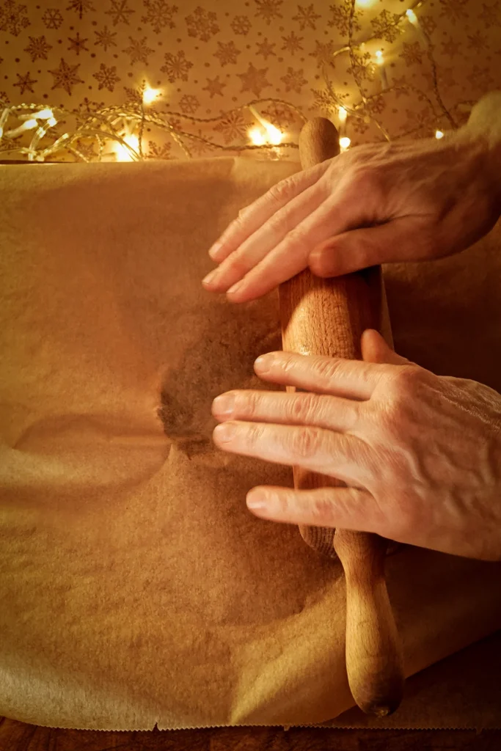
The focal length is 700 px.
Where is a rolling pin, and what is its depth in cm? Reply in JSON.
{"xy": [360, 554], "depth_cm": 41.2}
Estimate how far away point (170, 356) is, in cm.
52.0
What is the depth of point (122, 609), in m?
0.453
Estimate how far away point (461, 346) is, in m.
0.559
